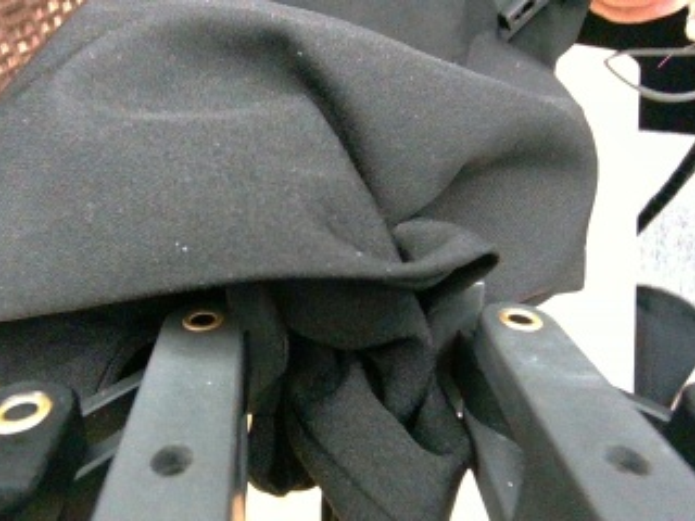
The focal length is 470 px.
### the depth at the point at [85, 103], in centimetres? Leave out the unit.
8.0

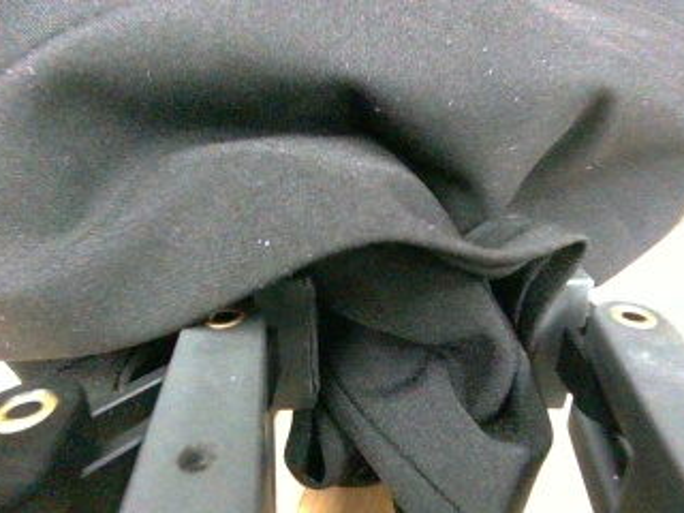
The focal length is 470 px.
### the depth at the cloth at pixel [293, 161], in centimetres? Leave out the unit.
7.4

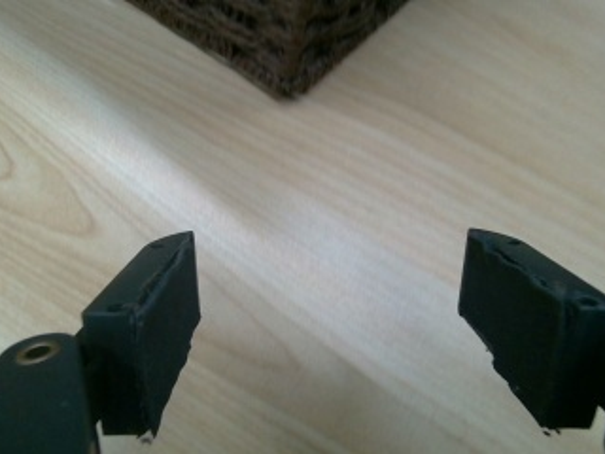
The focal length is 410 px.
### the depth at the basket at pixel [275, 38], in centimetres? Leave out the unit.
16.1

